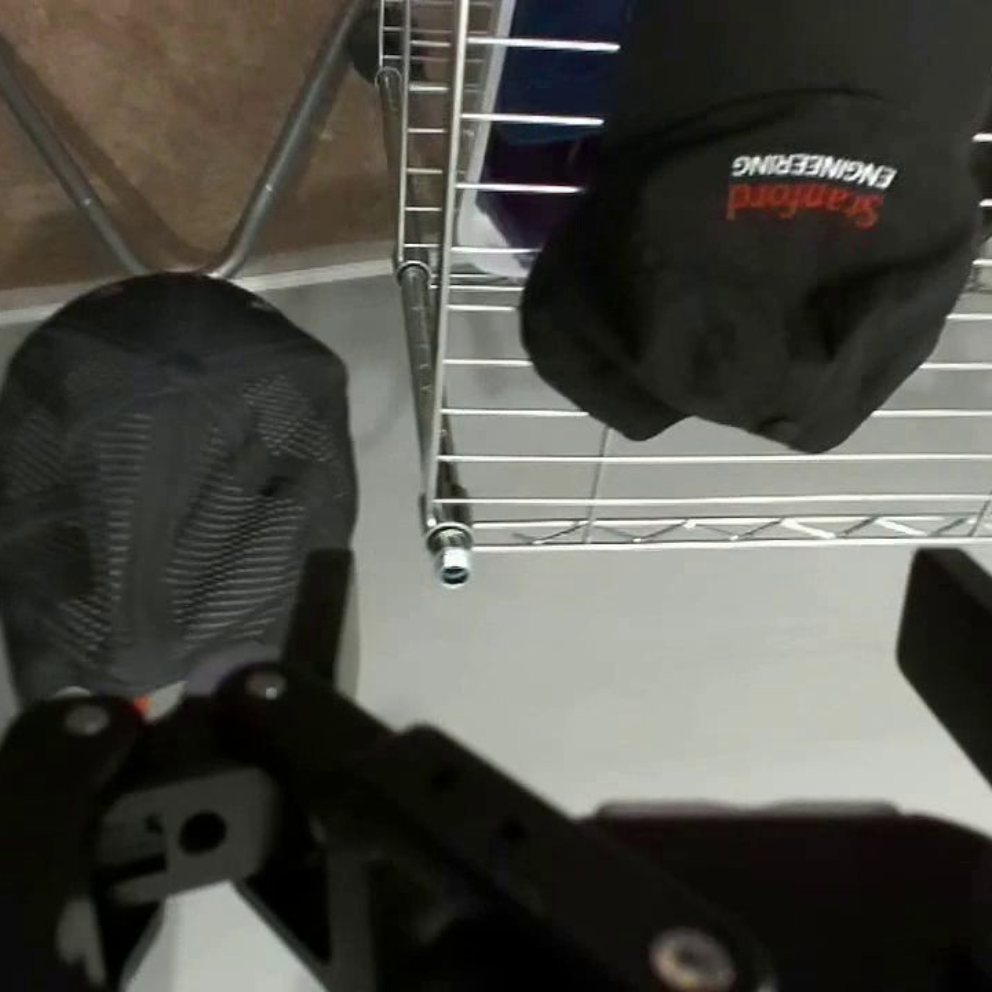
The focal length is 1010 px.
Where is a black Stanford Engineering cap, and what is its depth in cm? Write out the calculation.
Pixel: (773, 276)
Opposite edges: (583, 192), (980, 238)
Apparent span = √((980 − 583)² + (238 − 192)²) = 400 px
Real span ≈ 17.6 cm
Distance from the camera = focal length × real span / apparent span = 1010 × 17.6 / 400 = 44.4 cm
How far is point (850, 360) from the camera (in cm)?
43.1
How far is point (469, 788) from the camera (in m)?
0.090
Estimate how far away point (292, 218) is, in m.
1.457
